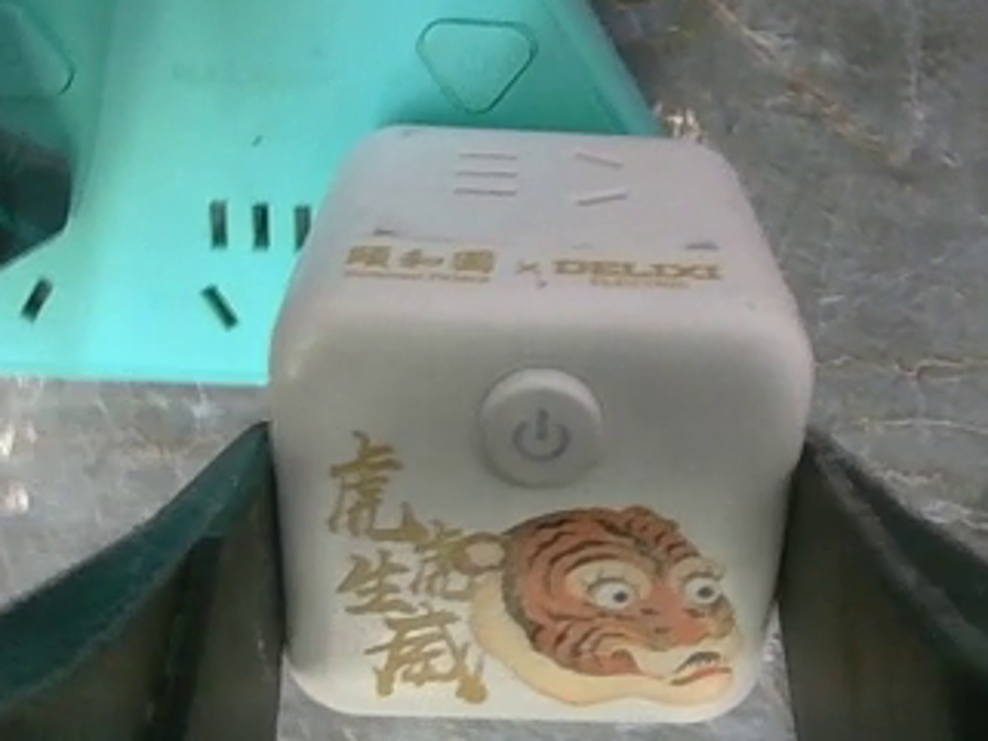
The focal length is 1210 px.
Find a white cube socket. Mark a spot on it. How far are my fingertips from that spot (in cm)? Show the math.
Where the fingertips would meet: at (541, 453), depth ≈ 14.9 cm
White cube socket: at (540, 358), depth ≈ 11.9 cm
Forward = object depth − fingertip depth = 11.9 − 14.9 = -3.0 cm
Right of the fingertips ≈ 0.0 cm
Down from the fingertips ≈ -1.4 cm
Distance = √(forward² + right² + down²) = √((-3.0)² + 0.0² + (-1.4)²) = 3.3 cm
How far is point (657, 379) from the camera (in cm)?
12.0
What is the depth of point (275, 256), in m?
0.184
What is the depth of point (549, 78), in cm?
17.4
